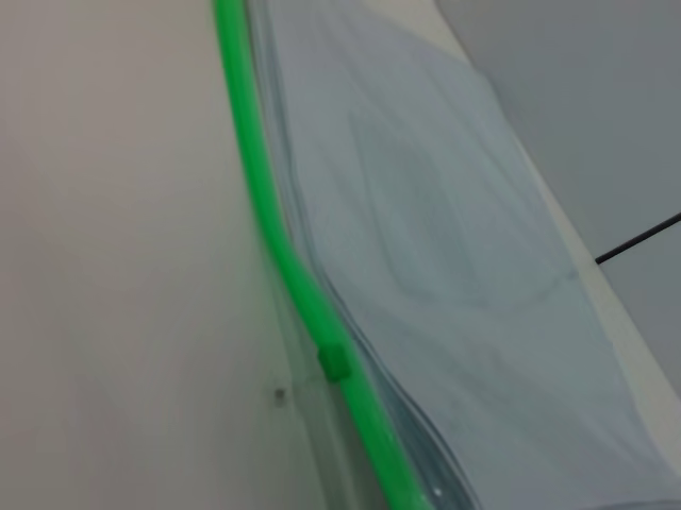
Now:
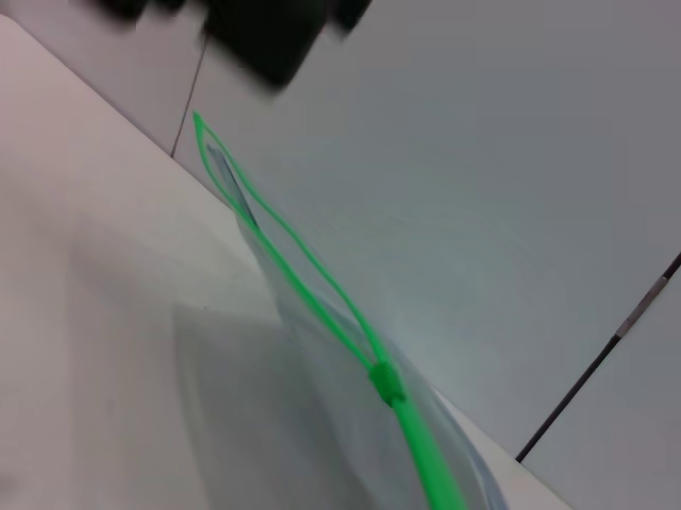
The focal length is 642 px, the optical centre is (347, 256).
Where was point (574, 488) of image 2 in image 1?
[646, 302]
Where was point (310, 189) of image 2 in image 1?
out of view
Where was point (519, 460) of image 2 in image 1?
[598, 262]
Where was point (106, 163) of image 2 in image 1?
out of view
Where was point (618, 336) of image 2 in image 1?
out of view
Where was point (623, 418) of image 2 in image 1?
out of view
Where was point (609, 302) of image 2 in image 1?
out of view
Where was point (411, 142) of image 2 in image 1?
out of view
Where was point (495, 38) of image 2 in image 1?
out of view
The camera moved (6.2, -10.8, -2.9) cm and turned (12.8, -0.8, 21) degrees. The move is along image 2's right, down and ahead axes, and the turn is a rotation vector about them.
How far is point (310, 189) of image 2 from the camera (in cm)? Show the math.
Same point in image 1: out of view, so can't triangulate
Estimated depth ≈ 54.2 cm
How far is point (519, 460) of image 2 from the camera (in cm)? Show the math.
Same point in image 1: (598, 262)
Lens distortion: small
With the camera's turn undone = (598, 262) rotated by (-12.8, 0.8, -21) degrees = (623, 310)
Disparity in y = 310 - 460 = -150 px
Pixels from centre = 310 - 256 = 54 px
Depth = (focal length × move down - pixels from centre × move ahead) / disparity = (642 × (-10.8) - 54 × (-2.9)) / (-150) = (-6933.6 - (-156.6)) / (-150) = -6777 / (-150) = 45.2 cm
